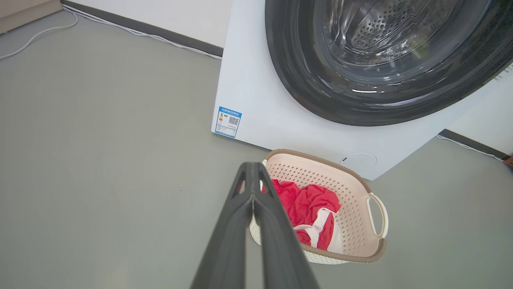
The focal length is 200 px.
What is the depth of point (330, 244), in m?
0.508
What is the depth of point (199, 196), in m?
0.546
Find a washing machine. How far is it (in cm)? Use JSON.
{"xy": [353, 74], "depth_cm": 46.4}
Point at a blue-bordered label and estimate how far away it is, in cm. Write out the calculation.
Pixel: (229, 117)
Endpoints: (217, 119), (238, 125)
Size in the image = √((238 − 217)² + (125 − 119)²) = 22 px
Physical size ≈ 7.1 cm
Distance from the camera = focal length × physical size ÷ size in the image = 200 × 7.1 ÷ 22 = 64.5 cm
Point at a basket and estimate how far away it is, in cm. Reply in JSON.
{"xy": [294, 167], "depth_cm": 56.8}
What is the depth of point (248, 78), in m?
0.515
